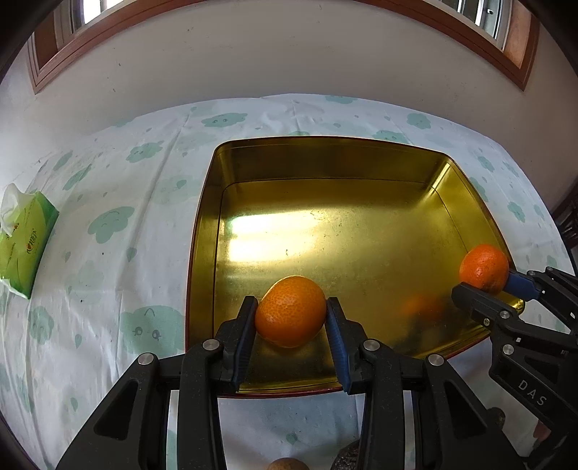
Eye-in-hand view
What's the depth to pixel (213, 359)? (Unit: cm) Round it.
Somewhere near 7 cm.

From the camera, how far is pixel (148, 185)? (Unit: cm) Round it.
About 20 cm.

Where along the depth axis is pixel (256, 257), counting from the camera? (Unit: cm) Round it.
The depth is 17 cm.

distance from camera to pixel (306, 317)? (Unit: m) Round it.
Around 0.10 m.

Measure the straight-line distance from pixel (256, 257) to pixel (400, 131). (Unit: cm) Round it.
Best guess: 30 cm.

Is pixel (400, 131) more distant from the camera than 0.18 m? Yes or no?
Yes

